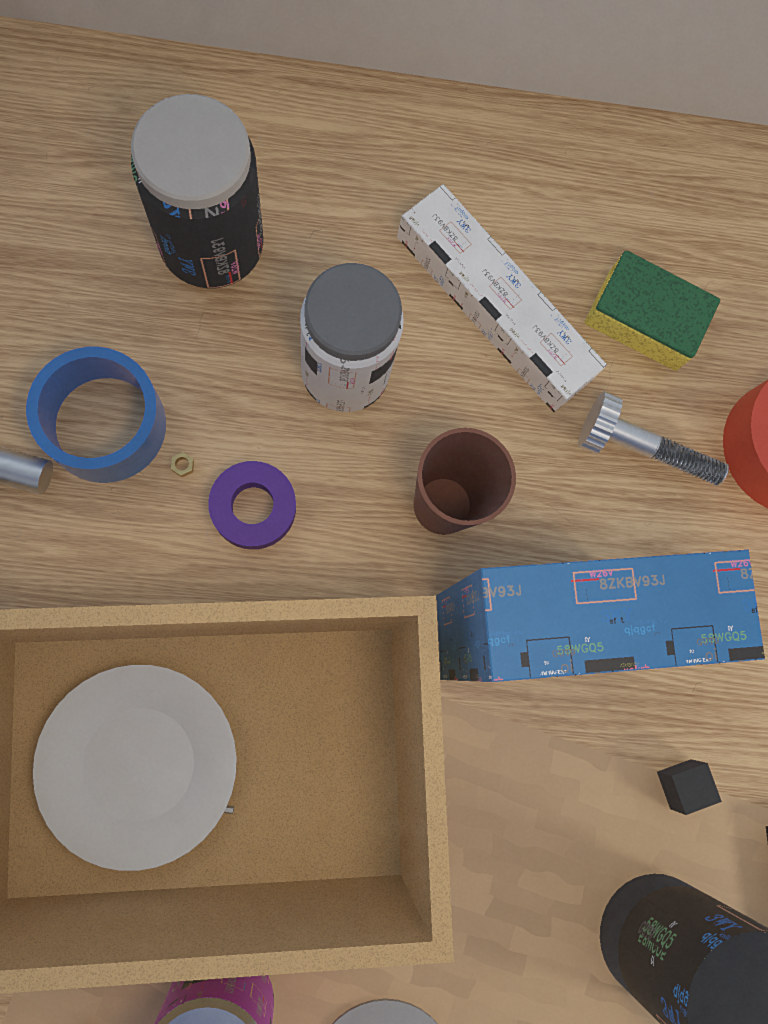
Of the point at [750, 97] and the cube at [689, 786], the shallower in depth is the cube at [689, 786].
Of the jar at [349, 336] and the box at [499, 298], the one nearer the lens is the jar.
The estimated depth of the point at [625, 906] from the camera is 64.0 cm.
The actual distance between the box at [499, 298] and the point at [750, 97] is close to 29.3 cm.
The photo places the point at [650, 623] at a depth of 49.9 cm.
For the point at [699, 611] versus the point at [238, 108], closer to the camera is the point at [699, 611].
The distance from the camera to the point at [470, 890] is 66.1 cm.
